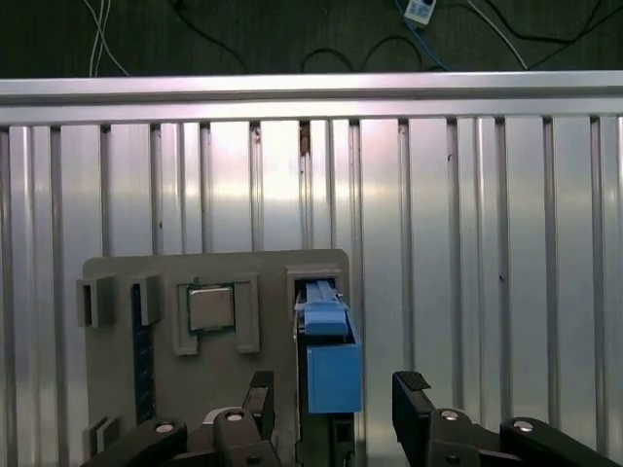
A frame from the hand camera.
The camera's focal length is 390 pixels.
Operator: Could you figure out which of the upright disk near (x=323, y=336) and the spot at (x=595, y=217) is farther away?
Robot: The farther one is the spot at (x=595, y=217).
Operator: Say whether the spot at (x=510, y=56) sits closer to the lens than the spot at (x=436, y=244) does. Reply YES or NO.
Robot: NO
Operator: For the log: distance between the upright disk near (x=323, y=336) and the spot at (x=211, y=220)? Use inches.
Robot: roughly 7.4 inches
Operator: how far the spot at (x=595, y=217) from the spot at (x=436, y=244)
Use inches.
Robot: Roughly 5.4 inches in a straight line.
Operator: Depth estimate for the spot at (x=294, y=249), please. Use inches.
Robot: Estimated at 12.0 inches.
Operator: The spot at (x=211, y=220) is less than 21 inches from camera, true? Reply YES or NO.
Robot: YES
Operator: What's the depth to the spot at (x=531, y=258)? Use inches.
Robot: Roughly 12.4 inches from the viewpoint.
